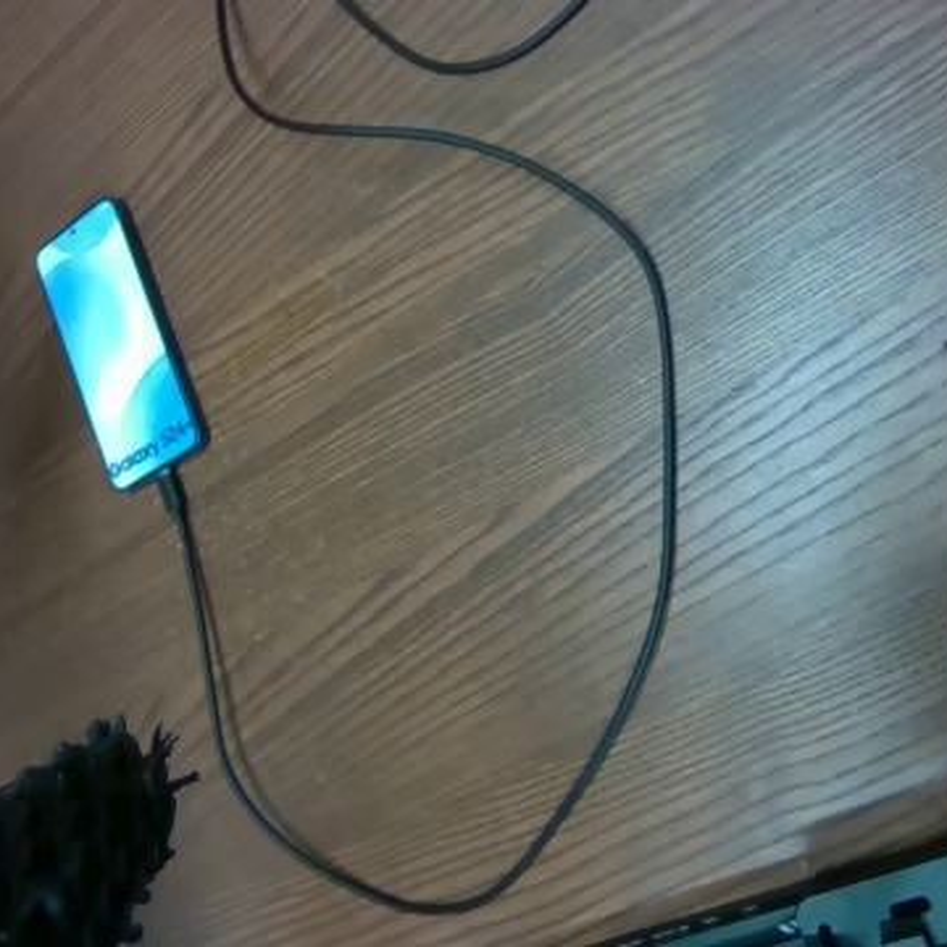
Q1. Distance of the phone from the lens (inches)?
A1. 19.3

Q2. How long is the phone at its longest point (inches)?
A2. 6.1

